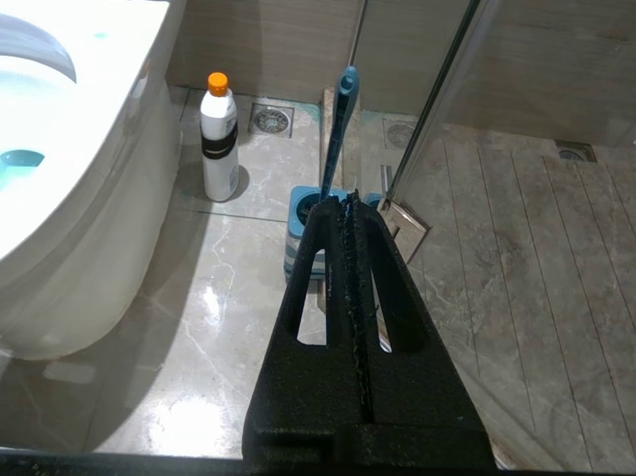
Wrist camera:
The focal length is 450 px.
Input: Which is the more distant of the orange cap at x=218, y=85 and the spot at pixel x=297, y=175?
Output: The spot at pixel x=297, y=175
Input: How far away from the viewer does the spot at pixel x=499, y=13 sit?
Output: 0.334 m
Input: i need the depth for the spot at pixel x=269, y=155
Output: 0.912 m
Input: What is the true 3D distance from the orange cap at x=218, y=85 to the spot at pixel x=172, y=442?
Output: 0.508 m
Input: Can you see whether the spot at pixel x=172, y=442 or the spot at pixel x=175, y=220 is farther from the camera?
Output: The spot at pixel x=175, y=220
Input: Tell me how far it is between the spot at pixel x=175, y=220 and the spot at pixel x=499, y=13.
Output: 0.619 m
Input: Distance of the spot at pixel x=138, y=49 from the lens?
Output: 0.467 m
Input: How much distance lies between the spot at pixel x=297, y=175 and the spot at pixel x=138, y=49, point to point?
Output: 0.462 m
